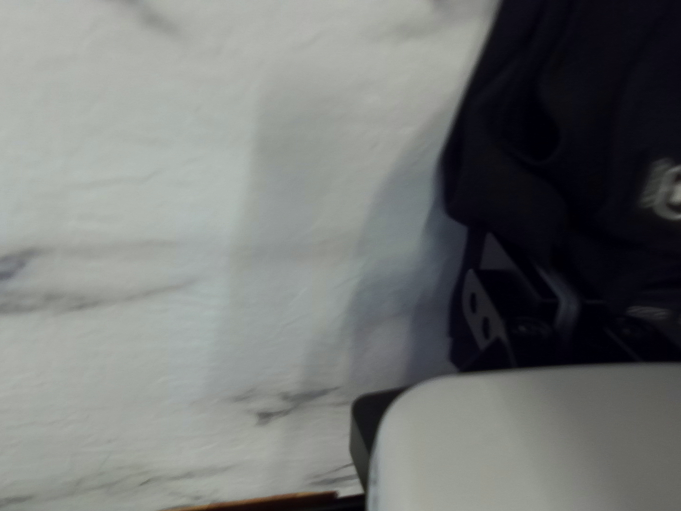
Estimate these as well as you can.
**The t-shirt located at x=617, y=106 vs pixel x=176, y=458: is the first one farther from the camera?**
no

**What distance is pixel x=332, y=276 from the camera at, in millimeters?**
187 millimeters

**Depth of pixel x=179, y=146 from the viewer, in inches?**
5.5 inches

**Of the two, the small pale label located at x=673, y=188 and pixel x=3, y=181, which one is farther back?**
the small pale label located at x=673, y=188

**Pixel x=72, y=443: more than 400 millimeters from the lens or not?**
no

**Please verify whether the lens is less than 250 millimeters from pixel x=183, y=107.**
yes

